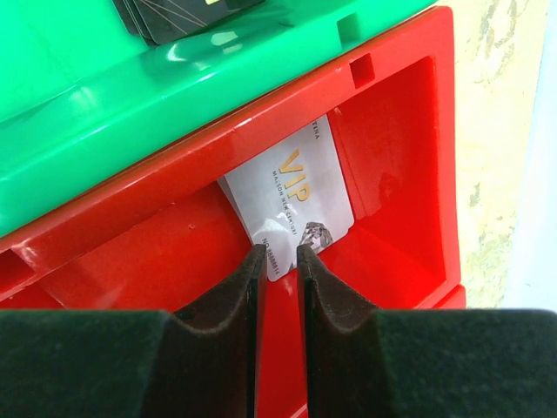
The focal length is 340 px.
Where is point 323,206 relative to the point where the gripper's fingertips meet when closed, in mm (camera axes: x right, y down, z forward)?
(21, -19, 25)

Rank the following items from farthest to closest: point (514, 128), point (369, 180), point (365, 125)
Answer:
point (514, 128)
point (369, 180)
point (365, 125)

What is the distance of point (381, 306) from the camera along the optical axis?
0.152 m

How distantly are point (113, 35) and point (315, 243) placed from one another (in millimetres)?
126

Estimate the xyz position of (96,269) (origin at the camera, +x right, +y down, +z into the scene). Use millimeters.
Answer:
(-83, 25, 149)

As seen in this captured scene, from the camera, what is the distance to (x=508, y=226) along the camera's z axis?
338mm

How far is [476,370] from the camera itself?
0.031 metres

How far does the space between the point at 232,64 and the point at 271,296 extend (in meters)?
0.124

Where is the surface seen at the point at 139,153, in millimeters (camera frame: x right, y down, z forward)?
(-28, -12, 66)

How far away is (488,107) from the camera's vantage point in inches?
9.81

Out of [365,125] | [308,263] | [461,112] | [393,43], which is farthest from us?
[461,112]

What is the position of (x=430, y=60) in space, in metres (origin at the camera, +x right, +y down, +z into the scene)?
(0.042, -0.044, 0.097)

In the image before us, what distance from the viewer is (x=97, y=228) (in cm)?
6.6

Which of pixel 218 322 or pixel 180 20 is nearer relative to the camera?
pixel 218 322

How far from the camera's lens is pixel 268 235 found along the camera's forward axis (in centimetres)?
16.7

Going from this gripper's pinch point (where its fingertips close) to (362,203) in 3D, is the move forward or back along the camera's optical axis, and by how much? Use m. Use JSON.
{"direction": "forward", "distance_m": 0.028}

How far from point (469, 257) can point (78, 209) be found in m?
0.337

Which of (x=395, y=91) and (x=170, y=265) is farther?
(x=170, y=265)

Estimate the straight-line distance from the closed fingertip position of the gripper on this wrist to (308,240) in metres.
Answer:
0.031

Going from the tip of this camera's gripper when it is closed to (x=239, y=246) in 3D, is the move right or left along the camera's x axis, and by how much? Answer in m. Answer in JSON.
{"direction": "left", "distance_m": 0.022}

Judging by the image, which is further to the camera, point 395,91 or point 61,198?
point 395,91

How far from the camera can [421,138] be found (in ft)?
0.388

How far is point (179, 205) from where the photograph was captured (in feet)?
0.514

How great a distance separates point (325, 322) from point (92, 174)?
0.052m

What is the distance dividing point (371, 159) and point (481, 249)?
239mm

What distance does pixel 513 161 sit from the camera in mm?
296

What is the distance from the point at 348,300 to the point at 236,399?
0.034 metres
